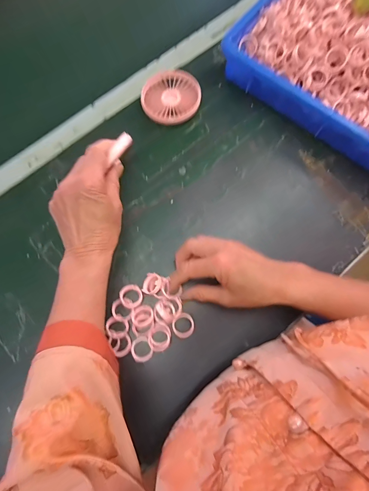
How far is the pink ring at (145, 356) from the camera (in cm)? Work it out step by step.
Edge pixels: (142, 335), (142, 362)
True size ≈ 3.4 cm
Size in pixels = 362 - 335 = 27 px
Focal length ≈ 280 px
Distance from the camera = focal length · true size / size in pixels = 280 · 3.4 / 27 = 35.3 cm
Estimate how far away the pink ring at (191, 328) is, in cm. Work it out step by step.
Edge pixels: (183, 312), (183, 338)
True size ≈ 3.3 cm
Size in pixels = 338 - 312 = 26 px
Distance from the camera = focal length · true size / size in pixels = 280 · 3.3 / 26 = 35.5 cm
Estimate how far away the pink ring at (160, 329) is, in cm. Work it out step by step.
Edge pixels: (159, 322), (159, 352)
True size ≈ 3.8 cm
Size in pixels = 352 - 322 = 30 px
Distance from the camera = focal length · true size / size in pixels = 280 · 3.8 / 30 = 35.5 cm
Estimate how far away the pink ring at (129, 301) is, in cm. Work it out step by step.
Edge pixels: (131, 284), (131, 309)
True size ≈ 3.2 cm
Size in pixels = 309 - 284 = 25 px
Distance from the camera = focal length · true size / size in pixels = 280 · 3.2 / 25 = 35.8 cm
